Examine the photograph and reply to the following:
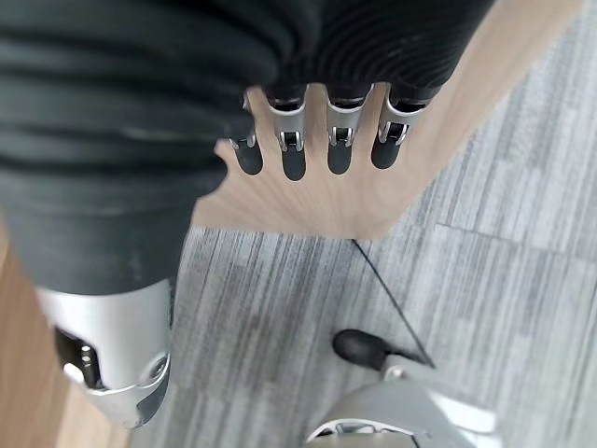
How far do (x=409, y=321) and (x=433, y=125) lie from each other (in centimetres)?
51.0

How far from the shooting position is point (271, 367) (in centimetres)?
61.4

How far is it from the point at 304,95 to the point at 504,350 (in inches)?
25.70

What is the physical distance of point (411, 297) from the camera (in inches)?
23.01

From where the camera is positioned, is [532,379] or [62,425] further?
[62,425]

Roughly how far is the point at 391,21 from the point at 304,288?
0.577 metres

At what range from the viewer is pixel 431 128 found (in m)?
0.157

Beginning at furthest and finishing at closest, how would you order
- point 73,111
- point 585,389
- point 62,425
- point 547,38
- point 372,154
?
1. point 62,425
2. point 585,389
3. point 372,154
4. point 547,38
5. point 73,111

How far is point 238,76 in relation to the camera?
2.21 inches

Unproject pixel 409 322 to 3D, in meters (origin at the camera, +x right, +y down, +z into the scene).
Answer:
(0.248, 0.165, 0.581)

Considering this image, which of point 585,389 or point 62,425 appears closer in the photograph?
point 585,389

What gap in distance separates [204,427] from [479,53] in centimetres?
73.4

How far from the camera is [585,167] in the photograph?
56.0 cm

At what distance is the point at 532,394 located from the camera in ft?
1.772

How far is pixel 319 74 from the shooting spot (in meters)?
0.078

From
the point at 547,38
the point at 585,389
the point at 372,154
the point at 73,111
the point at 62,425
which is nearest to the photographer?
the point at 73,111

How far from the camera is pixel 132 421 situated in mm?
112

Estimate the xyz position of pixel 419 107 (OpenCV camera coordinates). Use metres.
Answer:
(0.051, -0.049, 0.111)

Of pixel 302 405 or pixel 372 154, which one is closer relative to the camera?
pixel 372 154

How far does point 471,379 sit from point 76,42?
70.8 cm

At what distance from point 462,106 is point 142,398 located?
0.177 m

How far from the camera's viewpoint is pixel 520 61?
0.363 feet

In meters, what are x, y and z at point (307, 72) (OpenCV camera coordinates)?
(0.006, -0.043, 0.077)
